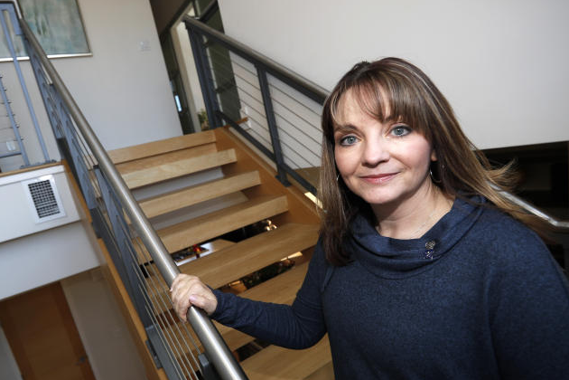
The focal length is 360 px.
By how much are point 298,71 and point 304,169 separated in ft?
2.22

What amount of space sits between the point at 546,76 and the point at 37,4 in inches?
167

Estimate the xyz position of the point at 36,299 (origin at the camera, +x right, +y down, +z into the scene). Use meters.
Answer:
(-3.43, 1.51, 4.47)

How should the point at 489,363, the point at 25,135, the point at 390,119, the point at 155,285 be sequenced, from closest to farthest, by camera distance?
the point at 489,363
the point at 390,119
the point at 155,285
the point at 25,135

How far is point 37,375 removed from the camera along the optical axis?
4440 millimetres

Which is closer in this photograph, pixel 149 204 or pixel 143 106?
pixel 149 204

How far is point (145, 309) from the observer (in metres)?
1.55

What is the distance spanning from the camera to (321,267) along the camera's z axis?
996 millimetres

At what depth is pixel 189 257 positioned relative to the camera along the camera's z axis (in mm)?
5643

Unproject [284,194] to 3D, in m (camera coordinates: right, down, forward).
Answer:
(-0.02, 0.04, 2.57)

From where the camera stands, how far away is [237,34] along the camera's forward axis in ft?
9.53

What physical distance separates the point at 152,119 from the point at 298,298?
12.1 feet

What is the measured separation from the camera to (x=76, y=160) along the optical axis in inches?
73.2

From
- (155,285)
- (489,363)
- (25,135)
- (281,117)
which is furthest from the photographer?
(25,135)

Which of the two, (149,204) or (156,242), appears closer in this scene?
(156,242)

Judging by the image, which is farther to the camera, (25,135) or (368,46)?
(25,135)

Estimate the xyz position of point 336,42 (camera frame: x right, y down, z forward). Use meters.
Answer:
(0.27, -0.83, 2.25)

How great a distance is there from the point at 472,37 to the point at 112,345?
570 centimetres

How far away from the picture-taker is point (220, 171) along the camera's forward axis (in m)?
3.01

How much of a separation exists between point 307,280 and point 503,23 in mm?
1352

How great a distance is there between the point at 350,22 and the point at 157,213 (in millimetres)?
1548

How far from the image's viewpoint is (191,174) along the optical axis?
9.49 ft

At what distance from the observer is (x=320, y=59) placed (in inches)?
93.2
